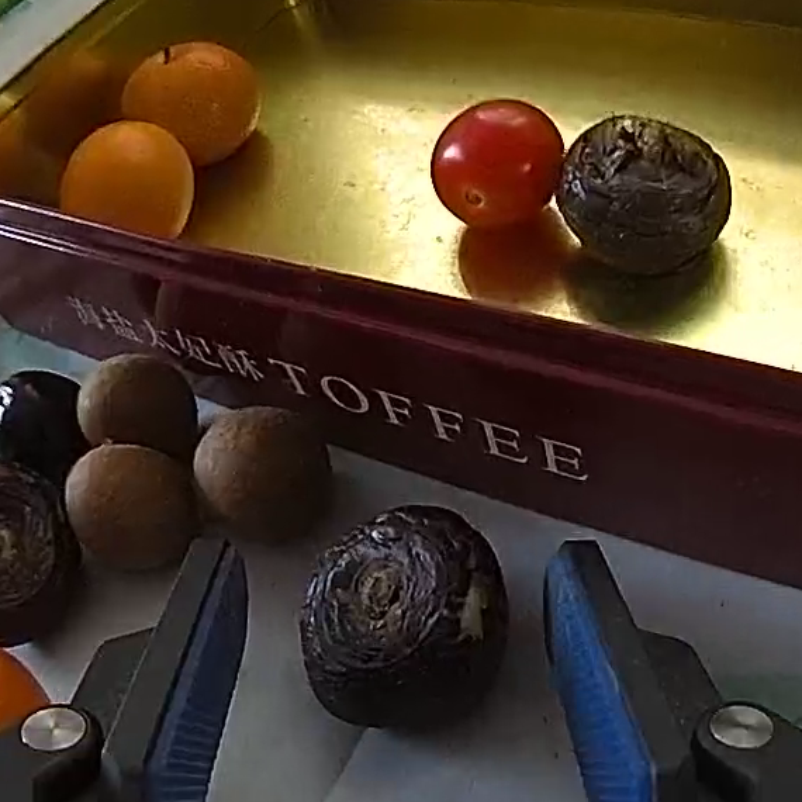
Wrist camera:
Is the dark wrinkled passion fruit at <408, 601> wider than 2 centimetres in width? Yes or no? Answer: Yes.
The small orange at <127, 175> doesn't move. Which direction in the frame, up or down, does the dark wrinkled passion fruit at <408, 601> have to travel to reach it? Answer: Up.
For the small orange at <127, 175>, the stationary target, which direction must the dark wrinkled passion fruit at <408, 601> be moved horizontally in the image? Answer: Left.
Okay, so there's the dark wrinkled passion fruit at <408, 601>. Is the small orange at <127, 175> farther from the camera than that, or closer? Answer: Farther.
